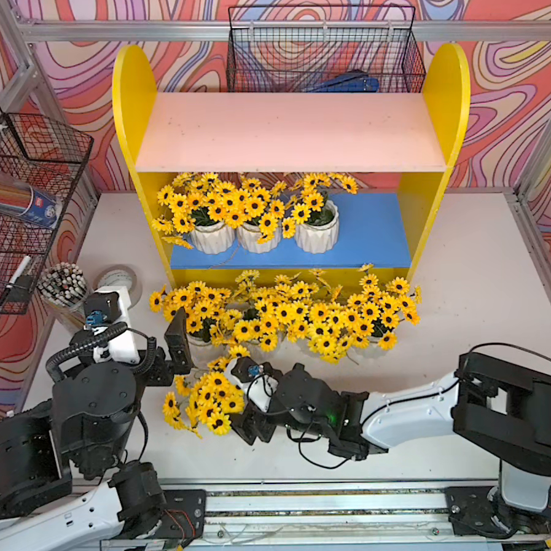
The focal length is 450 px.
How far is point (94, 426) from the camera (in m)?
0.413
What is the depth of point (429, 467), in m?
0.794
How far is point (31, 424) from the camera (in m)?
0.450
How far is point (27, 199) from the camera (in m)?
0.745
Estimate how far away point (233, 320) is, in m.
0.838
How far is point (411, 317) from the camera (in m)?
0.851
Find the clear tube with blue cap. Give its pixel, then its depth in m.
(43, 207), 0.767 m
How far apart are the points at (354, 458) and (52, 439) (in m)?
0.390
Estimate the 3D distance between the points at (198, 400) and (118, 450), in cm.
26.4
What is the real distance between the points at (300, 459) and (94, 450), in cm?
33.2
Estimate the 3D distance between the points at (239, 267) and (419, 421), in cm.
47.5
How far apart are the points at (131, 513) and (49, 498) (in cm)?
24.9
